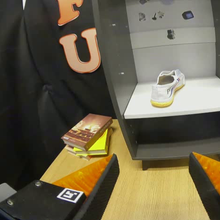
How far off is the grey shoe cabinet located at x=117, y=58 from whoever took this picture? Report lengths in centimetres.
The grey shoe cabinet located at x=117, y=58 sits about 39.9 cm away.
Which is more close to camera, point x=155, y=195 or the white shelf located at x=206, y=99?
I'd say the white shelf located at x=206, y=99.
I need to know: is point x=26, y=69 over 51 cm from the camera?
Yes.
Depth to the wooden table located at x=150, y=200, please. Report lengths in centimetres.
Depth: 43.2 cm.
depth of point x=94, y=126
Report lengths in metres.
About 0.754 m from the camera.
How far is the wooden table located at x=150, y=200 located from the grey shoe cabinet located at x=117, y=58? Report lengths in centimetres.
~52.7 cm
